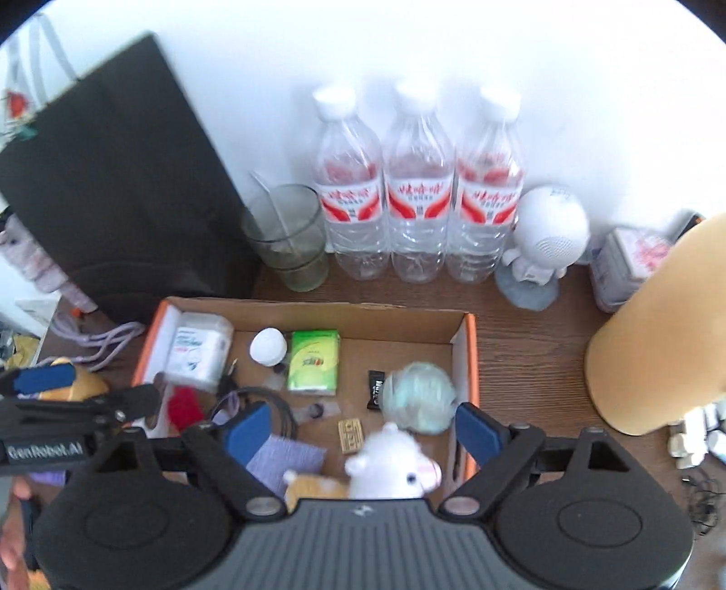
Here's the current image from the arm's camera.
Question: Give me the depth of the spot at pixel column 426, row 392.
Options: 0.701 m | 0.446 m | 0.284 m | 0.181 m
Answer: 0.284 m

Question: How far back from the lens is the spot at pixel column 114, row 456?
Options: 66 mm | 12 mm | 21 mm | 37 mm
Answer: 66 mm

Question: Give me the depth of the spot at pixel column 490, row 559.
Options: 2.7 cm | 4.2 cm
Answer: 4.2 cm

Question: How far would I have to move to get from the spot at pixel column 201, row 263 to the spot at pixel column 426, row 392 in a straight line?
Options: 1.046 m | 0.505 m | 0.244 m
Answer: 0.244 m

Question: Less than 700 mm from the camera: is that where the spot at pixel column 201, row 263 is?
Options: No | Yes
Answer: Yes

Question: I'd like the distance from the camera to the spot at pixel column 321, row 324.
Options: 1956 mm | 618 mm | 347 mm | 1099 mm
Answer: 347 mm

